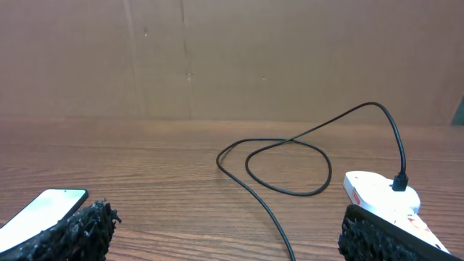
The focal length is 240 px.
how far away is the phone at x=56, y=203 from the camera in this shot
351 mm.
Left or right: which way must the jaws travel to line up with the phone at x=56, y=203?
Left.
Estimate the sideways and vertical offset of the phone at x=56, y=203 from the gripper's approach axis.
Left by 262 mm and down by 176 mm.
